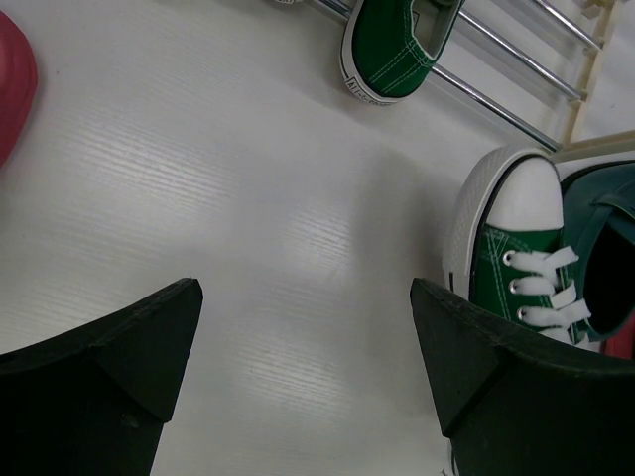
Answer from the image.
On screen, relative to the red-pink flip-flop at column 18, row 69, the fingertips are lower.
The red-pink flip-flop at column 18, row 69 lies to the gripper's left.
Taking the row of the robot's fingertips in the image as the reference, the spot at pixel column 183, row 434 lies below it.
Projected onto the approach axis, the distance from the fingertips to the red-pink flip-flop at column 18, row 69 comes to 14.7 centimeters.
